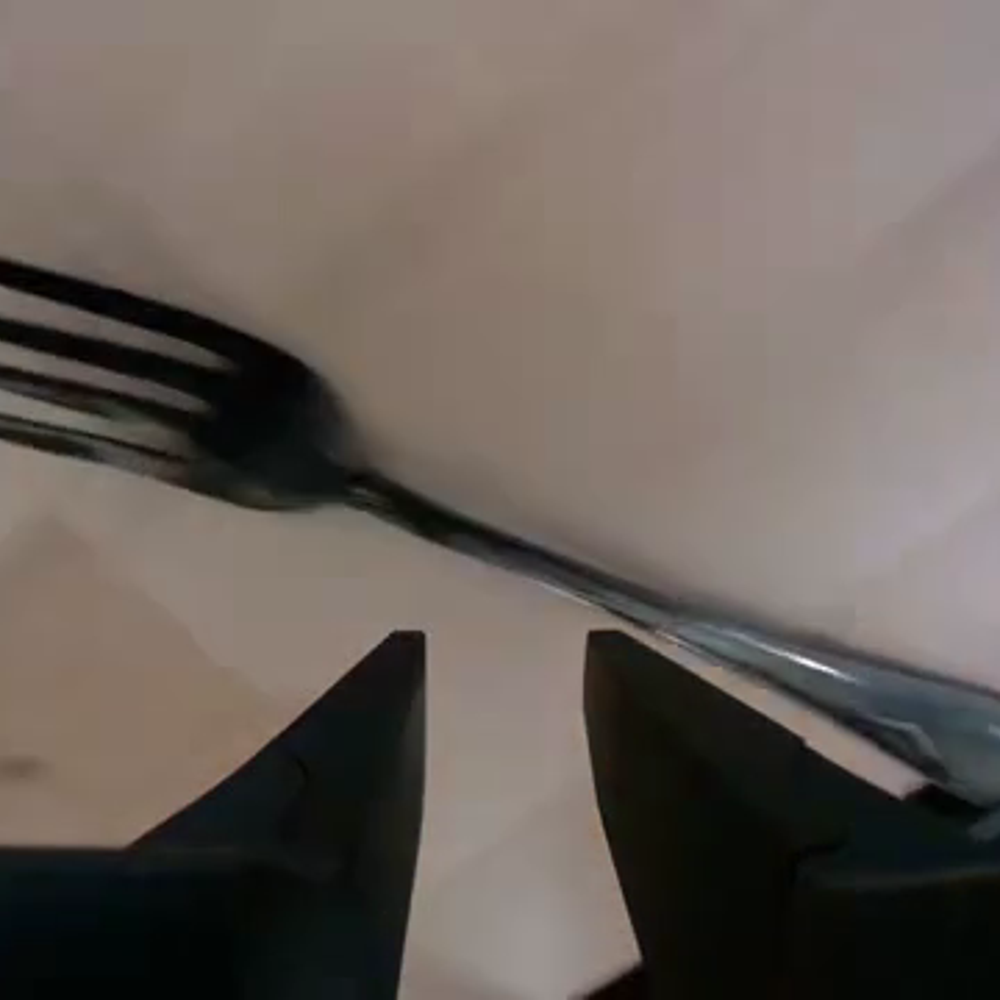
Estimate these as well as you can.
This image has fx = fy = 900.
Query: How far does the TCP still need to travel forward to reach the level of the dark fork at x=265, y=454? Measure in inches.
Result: 1.1 inches
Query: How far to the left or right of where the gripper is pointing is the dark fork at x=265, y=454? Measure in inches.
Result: Left by 1.3 inches
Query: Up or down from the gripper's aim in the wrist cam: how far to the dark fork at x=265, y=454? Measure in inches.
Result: Up by 0.7 inches
